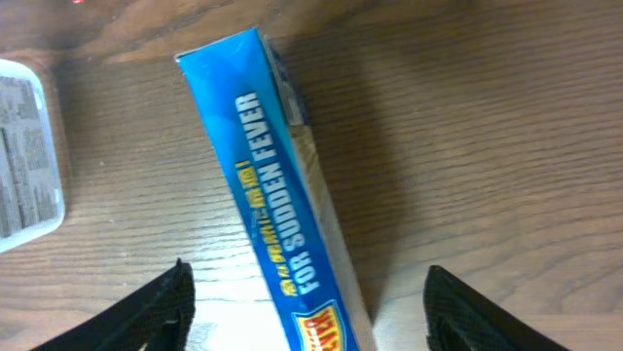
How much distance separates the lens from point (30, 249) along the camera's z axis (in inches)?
9.05

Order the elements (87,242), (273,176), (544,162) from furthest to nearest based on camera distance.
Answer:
(87,242) > (544,162) > (273,176)

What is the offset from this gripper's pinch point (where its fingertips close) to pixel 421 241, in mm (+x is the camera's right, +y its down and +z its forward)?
(68, 6, 96)

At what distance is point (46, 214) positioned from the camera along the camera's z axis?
0.201m

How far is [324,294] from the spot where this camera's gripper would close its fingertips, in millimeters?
5

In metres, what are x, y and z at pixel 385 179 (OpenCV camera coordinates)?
(0.046, 0.003, 0.187)

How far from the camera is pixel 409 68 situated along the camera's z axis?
17.6 centimetres

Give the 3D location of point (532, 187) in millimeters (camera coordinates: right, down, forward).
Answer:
(127, 8, 177)

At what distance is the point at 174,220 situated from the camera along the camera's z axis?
0.691ft

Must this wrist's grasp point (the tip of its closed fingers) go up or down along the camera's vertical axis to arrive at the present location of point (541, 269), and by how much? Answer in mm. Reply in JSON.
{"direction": "down", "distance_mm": 21}

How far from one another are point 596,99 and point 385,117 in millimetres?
109

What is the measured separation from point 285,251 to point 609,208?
0.192 metres

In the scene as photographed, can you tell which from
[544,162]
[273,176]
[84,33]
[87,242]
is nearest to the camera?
[273,176]

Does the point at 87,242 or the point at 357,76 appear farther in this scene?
the point at 87,242

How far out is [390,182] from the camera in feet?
0.614

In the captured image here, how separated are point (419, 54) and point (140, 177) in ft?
0.620

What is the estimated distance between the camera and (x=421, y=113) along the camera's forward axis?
17.9 centimetres

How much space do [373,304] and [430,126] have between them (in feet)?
0.380

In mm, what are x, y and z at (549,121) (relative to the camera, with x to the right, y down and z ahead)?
(131, -29, 171)

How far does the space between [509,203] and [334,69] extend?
0.126 m

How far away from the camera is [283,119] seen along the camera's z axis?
0.304 ft

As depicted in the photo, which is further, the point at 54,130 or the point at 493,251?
the point at 54,130

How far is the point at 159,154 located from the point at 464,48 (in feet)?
0.634

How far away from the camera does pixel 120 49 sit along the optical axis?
19.6 centimetres

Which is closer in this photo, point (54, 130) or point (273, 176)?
point (273, 176)

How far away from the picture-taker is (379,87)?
0.589ft

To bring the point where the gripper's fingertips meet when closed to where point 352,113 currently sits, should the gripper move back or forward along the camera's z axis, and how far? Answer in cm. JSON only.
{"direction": "forward", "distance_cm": 8.9}
